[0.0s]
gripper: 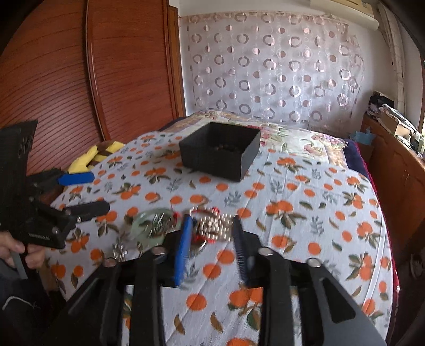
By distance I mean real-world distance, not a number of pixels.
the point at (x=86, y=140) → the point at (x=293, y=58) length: 210.1 cm
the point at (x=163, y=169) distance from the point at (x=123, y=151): 19.1 cm
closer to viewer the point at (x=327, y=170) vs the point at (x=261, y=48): The point at (x=327, y=170)
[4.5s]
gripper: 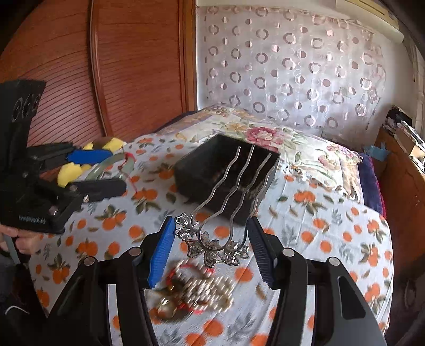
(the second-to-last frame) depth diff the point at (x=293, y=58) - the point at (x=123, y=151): 89.4 cm
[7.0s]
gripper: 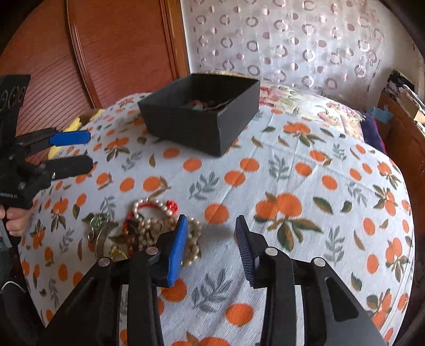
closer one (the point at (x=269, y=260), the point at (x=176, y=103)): The point at (x=269, y=260)
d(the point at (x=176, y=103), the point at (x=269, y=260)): 25.6 cm
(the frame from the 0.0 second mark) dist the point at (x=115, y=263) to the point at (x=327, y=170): 38.8 cm
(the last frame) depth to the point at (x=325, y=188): 14.4 cm
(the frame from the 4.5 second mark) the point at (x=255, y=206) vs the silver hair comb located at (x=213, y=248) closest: The silver hair comb located at (x=213, y=248)
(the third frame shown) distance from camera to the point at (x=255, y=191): 15.1 cm
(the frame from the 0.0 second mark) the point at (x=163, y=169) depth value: 33.3 cm
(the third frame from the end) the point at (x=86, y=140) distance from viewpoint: 71.4 cm
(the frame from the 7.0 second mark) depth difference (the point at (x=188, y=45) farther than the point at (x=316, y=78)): 36.4 cm
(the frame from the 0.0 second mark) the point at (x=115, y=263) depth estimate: 6.3 cm
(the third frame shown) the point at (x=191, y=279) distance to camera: 10.7 cm
